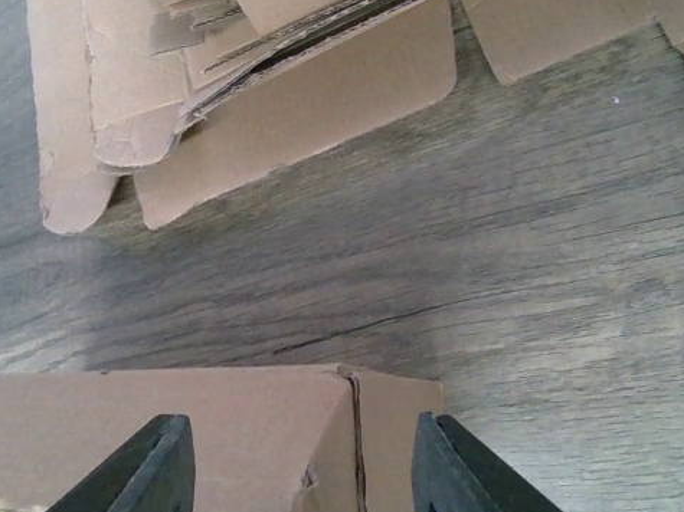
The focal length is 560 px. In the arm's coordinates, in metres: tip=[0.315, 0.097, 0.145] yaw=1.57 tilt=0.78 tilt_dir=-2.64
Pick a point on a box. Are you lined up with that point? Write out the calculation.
Box: at (301, 446)
Spot straight below the gripper: (401, 422)
Offset right in the picture ≈ -0.010 m
Offset up in the picture ≈ -0.003 m
Picture right, in the arm's axes = (cos(yaw), sin(yaw)) = (cos(1.57), sin(1.57)) = (0.001, 1.000)
Picture up, in the arm's axes = (-sin(yaw), cos(yaw)) = (-1.000, 0.001)
Move = offset right · picture right + offset up · picture up = -0.010 · (0.001, 1.000) + (-0.003) · (-1.000, 0.001) = (0.003, -0.010) m
Goal = tip + move = (0.315, 0.097) + (0.003, -0.010) = (0.318, 0.087) m
Length of the move = √(0.003² + (-0.010)²) = 0.010 m
Lined up (within 0.02 m)? 0.010 < 0.02, so yes
